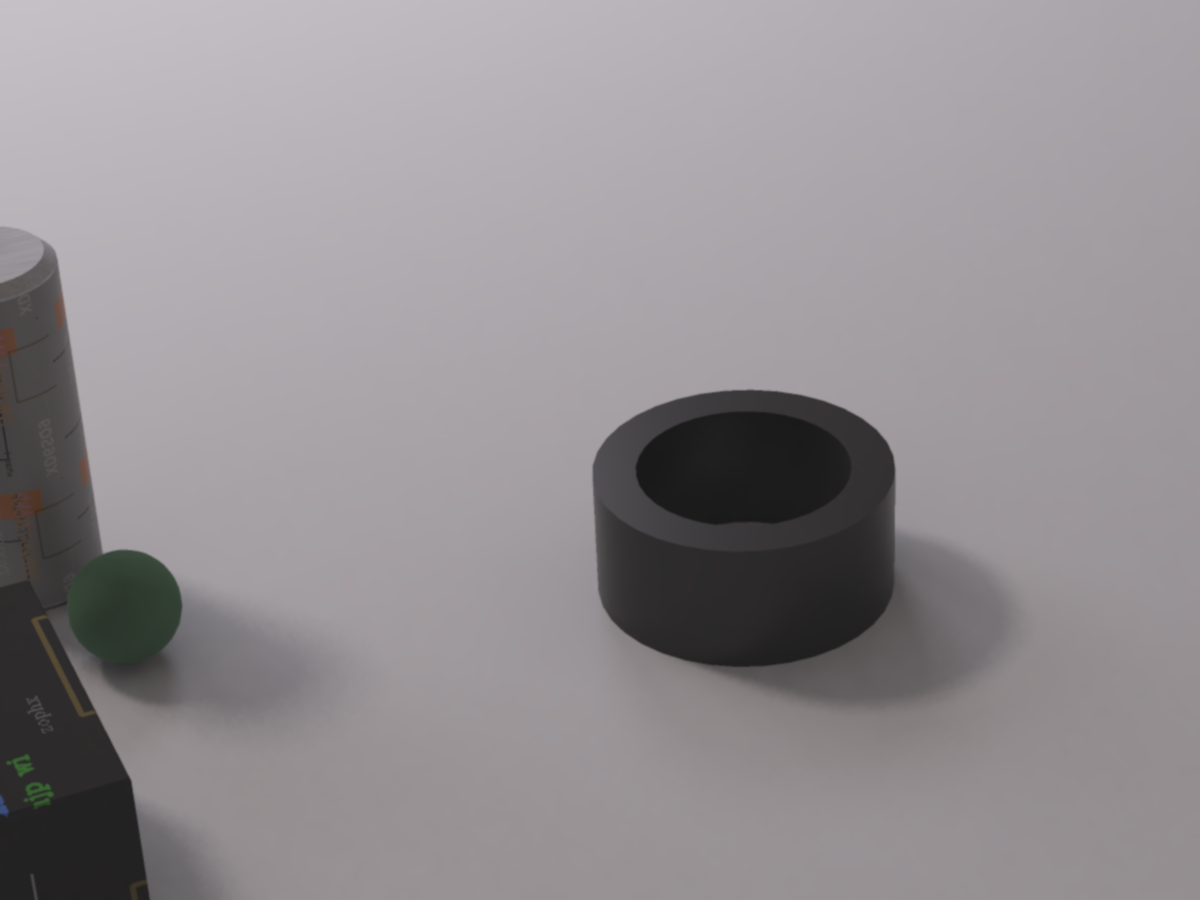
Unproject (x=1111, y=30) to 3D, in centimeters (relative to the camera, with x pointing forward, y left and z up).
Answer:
(149.7, -24.8, 20.4)

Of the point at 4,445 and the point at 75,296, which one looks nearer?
the point at 4,445

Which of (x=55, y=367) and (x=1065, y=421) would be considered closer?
(x=55, y=367)

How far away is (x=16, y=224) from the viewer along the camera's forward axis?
54.04 inches

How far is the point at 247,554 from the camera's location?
1.138 metres

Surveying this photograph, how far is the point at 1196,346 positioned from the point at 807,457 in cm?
20.8

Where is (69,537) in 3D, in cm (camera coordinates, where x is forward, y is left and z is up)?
(110.0, 18.9, -3.1)

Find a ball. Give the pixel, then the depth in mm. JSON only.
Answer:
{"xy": [124, 606], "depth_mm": 1058}

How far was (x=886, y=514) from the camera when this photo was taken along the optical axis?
1070 mm

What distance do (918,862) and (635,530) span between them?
0.158 metres

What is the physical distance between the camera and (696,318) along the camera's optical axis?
50.16 inches

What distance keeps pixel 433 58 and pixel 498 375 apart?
12.22 inches

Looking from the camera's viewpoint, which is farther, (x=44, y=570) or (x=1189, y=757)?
(x=44, y=570)

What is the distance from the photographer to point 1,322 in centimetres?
104.6

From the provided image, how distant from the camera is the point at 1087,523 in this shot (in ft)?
3.713

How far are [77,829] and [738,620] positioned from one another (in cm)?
25.5

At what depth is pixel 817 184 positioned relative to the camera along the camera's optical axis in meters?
1.372

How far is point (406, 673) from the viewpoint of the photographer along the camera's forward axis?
1.070 meters
